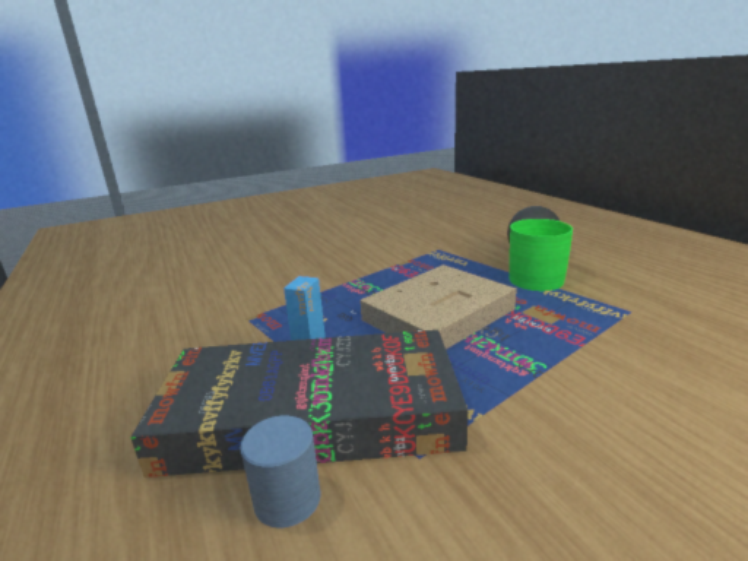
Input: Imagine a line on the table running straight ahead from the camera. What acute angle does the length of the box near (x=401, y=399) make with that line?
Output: Roughly 88 degrees.
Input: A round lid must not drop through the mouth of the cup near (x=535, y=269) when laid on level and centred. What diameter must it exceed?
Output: Roughly 6.1 centimetres.
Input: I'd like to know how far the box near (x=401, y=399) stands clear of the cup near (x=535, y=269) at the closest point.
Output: Roughly 17.7 centimetres.
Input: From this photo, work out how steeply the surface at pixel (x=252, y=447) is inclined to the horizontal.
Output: Roughly 1 degree.
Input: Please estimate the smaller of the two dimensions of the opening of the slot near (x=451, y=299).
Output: Roughly 1.9 centimetres.
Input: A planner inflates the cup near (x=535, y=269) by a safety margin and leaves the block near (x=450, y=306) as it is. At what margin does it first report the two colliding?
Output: Roughly 4.6 centimetres.
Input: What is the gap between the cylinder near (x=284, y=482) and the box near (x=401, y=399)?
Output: Roughly 0.6 centimetres.
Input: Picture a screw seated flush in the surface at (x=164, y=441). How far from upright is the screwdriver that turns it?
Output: Roughly 89 degrees.
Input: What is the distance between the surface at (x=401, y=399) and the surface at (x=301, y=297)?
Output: Roughly 11.9 centimetres.
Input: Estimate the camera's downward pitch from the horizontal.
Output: Roughly 24 degrees.
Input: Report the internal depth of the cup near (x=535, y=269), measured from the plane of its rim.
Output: Roughly 6.1 centimetres.
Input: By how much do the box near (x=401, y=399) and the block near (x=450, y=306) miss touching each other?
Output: Roughly 1.2 centimetres.
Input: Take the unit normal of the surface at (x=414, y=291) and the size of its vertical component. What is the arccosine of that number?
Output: Roughly 0 degrees.
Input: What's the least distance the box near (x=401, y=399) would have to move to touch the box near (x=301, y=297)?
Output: Roughly 0.5 centimetres.
